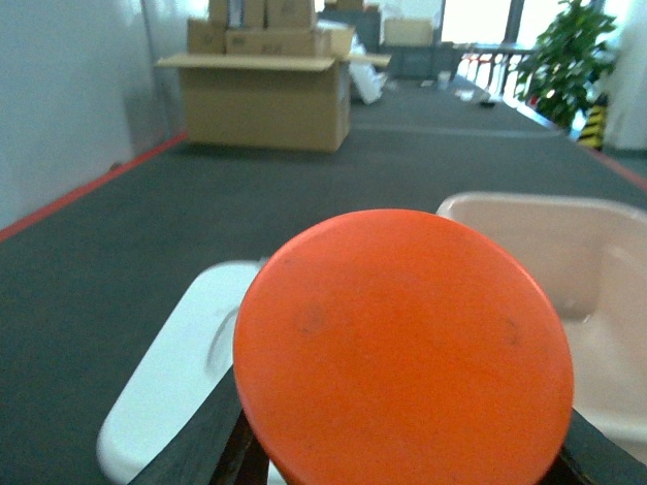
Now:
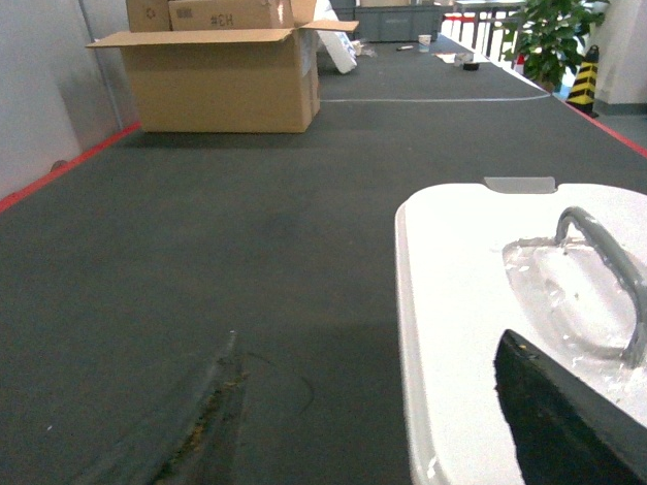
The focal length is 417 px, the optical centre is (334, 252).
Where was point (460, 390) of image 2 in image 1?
hidden
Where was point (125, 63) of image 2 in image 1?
[180, 81]
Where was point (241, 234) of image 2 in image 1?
[287, 231]
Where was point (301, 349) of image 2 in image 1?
hidden
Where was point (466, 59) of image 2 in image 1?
[483, 97]
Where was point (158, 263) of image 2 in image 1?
[216, 249]
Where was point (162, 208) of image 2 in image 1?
[214, 207]
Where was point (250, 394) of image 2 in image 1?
hidden
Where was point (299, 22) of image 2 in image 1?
[338, 54]
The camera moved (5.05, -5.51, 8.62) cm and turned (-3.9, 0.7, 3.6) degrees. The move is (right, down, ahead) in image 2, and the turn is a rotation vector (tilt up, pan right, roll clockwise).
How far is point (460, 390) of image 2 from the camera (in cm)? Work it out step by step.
Same point in image 1: hidden, so can't triangulate
Depth ≈ 20.5 cm
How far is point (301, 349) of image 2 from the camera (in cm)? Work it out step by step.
Same point in image 1: hidden, so can't triangulate
Depth ≈ 44.8 cm
